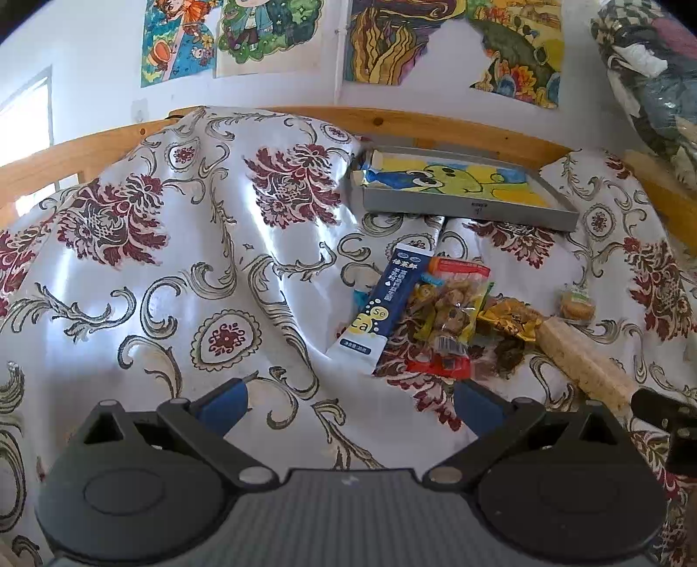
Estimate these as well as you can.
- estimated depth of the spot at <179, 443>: 71 mm.
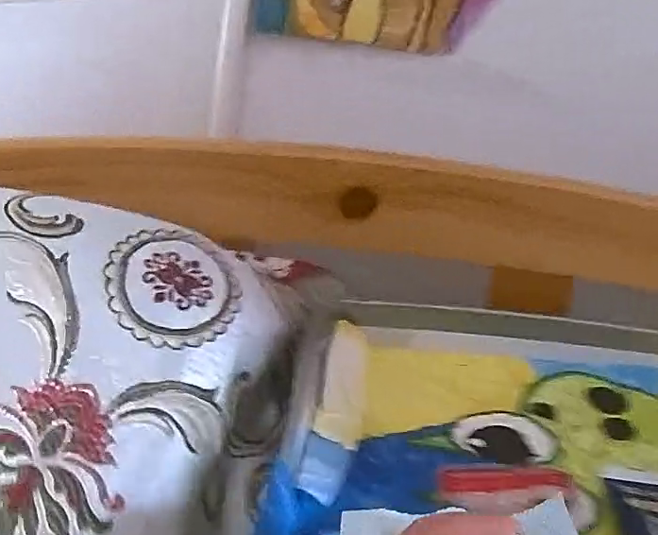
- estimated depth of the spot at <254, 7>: 429 mm.
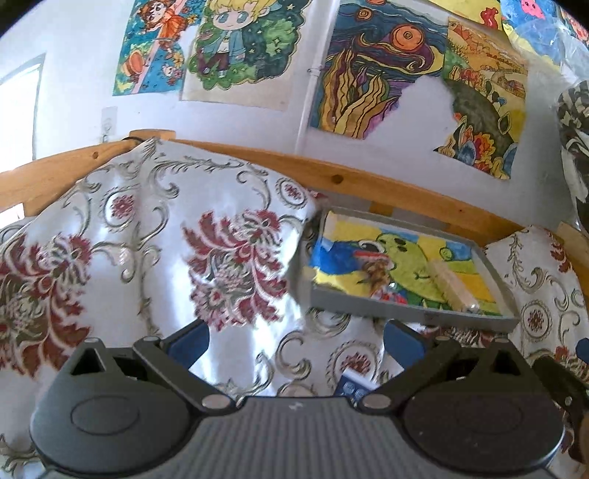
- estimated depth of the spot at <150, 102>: 546 mm.
